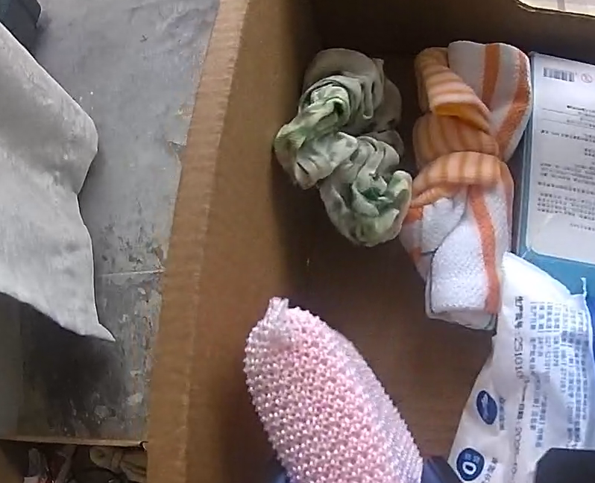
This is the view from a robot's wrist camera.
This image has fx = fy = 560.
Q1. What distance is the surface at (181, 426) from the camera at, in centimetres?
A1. 13.1 cm

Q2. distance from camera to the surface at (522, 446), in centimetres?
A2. 16.3 cm

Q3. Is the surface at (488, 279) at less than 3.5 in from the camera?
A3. No

